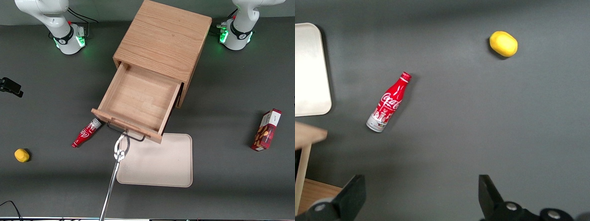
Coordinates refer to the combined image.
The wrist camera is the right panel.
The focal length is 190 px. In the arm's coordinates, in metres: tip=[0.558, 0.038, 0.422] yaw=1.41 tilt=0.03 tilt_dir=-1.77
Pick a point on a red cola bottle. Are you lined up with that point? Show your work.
Red cola bottle: pixel (388, 103)
Where the gripper would land: (433, 111)
Gap right in the picture ≈ -0.120 m
Gap up in the picture ≈ 0.031 m
Picture right, in the arm's axes = (cos(yaw), sin(yaw)) = (cos(1.41), sin(1.41)) = (0.160, 0.987)
Picture up, in the arm's axes = (-sin(yaw), cos(yaw)) = (-0.987, 0.160)
Move = gap right · picture right + gap up · picture up = -0.120 · (0.160, 0.987) + 0.031 · (-0.987, 0.160) = (-0.050, -0.113) m
New position = tip + move = (0.558, 0.038) + (-0.050, -0.113) = (0.508, -0.075) m
Distance to move = √((-0.050)² + (-0.113)²) = 0.124 m
Lined up (within 0.02 m)? 0.124 ≥ 0.02, so no
